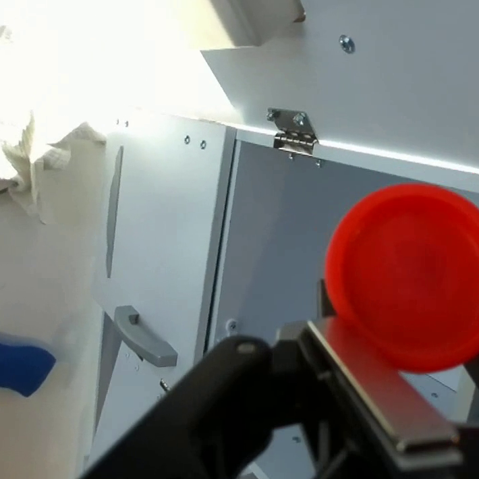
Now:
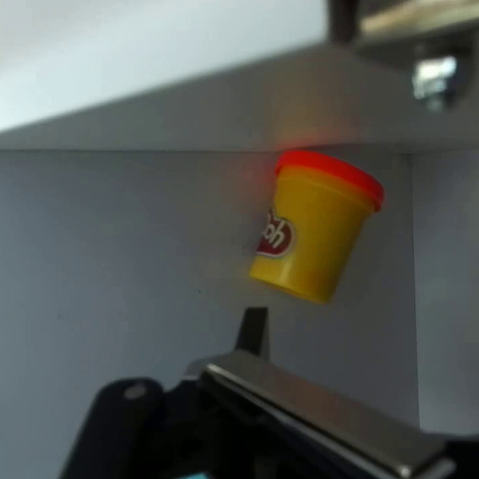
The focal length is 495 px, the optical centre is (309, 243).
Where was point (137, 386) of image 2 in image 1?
on the gripper
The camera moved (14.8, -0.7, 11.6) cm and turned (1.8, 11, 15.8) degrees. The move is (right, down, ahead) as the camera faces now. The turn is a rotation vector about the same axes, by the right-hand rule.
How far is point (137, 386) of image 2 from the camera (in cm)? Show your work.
Same point in image 1: it moves with the camera, so can't triangulate
Estimated depth ≈ 10.3 cm
